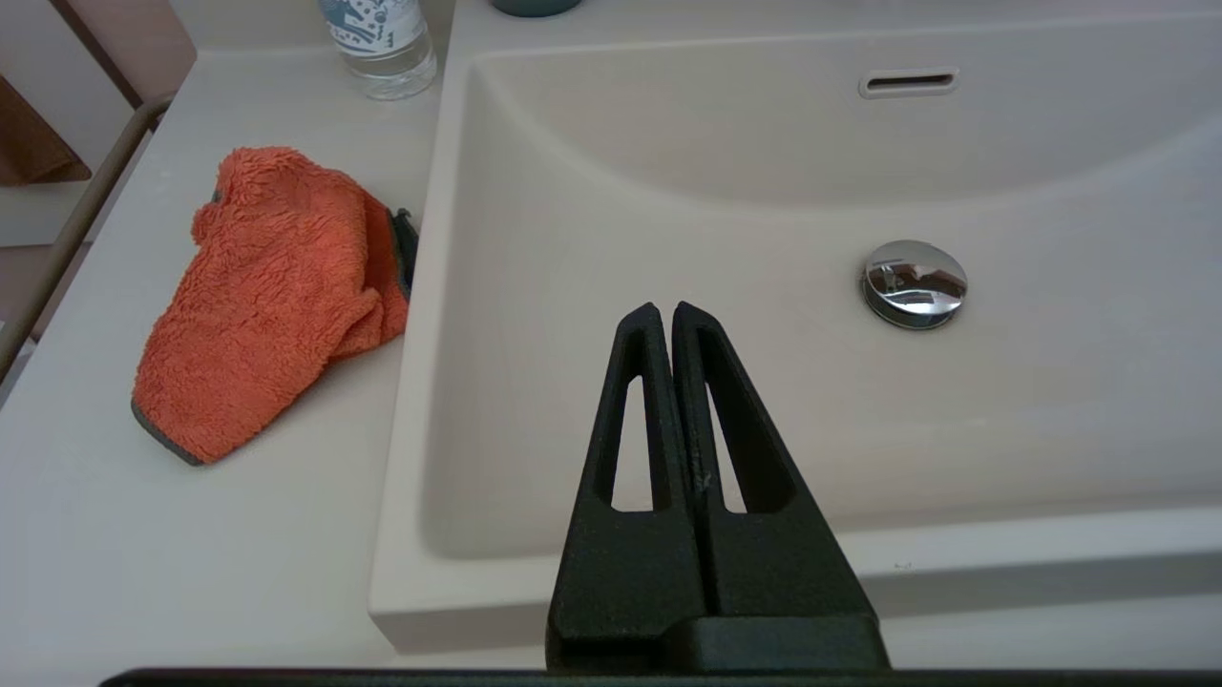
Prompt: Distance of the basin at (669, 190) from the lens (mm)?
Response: 463mm.

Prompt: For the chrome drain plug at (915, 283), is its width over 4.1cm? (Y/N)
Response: Y.

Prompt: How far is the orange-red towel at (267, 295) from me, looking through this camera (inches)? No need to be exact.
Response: 12in.

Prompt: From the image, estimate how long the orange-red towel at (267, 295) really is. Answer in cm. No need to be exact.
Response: 16cm.

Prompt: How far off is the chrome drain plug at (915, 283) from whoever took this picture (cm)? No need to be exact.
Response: 42cm.

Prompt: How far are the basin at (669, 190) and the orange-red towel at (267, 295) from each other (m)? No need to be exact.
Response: 0.28m.

